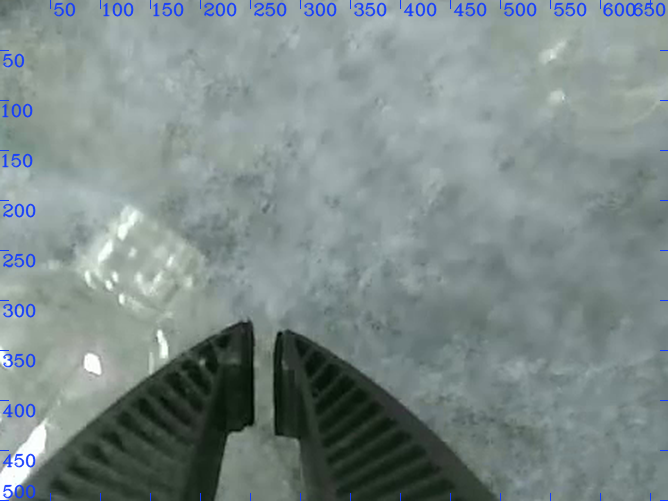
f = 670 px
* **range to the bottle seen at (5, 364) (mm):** 133
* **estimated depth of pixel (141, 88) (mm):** 145
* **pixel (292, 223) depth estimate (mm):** 144
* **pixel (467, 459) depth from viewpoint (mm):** 142
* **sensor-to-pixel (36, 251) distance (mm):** 142
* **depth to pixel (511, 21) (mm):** 149
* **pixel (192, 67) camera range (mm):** 146
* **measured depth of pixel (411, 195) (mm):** 146
